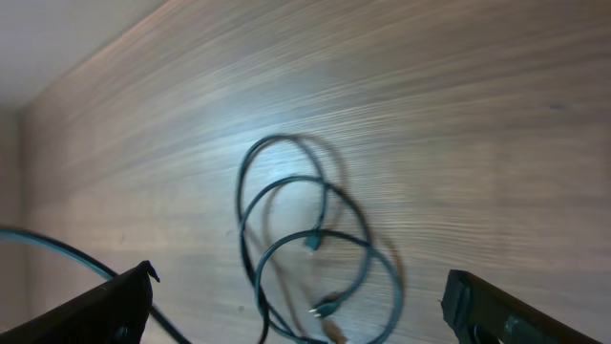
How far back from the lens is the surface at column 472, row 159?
9.8 inches

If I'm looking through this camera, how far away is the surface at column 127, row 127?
21.1 inches

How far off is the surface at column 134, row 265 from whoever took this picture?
20.9 inches

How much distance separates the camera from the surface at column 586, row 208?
8.3 inches

